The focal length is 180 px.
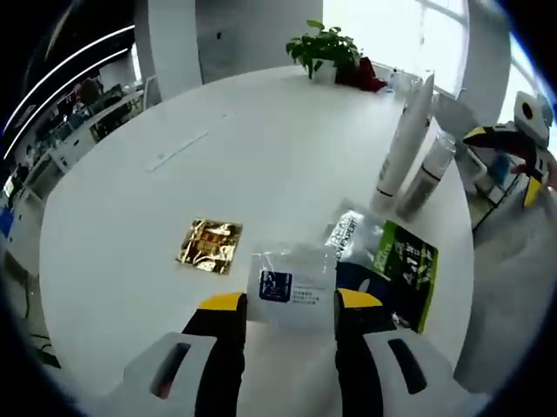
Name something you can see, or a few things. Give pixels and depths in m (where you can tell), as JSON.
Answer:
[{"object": "green packet", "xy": [405, 269], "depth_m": 0.167}, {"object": "clear sachet", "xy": [291, 286]}, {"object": "gold sachet", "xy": [209, 245], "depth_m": 0.193}]

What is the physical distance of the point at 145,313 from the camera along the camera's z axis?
134 mm

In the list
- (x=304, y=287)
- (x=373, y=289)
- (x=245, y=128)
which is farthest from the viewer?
(x=245, y=128)

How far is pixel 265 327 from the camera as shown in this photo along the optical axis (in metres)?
0.14

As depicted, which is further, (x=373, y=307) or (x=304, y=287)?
(x=304, y=287)

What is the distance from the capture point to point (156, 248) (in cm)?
18.7

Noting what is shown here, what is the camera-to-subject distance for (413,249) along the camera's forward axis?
0.600 feet

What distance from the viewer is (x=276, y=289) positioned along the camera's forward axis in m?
0.11

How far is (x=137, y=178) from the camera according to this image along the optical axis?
0.27 m

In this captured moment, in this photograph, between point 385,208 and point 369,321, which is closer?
point 369,321

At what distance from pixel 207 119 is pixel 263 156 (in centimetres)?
25.9

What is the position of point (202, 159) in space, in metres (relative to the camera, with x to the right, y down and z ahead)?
(-0.143, -0.088, 0.300)

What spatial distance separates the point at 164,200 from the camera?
0.780 feet

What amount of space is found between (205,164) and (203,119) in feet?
0.77

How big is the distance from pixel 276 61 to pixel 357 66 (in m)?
2.02

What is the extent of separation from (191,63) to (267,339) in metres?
3.07

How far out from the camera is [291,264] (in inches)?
4.58

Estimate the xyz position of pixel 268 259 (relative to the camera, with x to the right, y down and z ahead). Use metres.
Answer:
(-0.009, 0.034, 0.120)
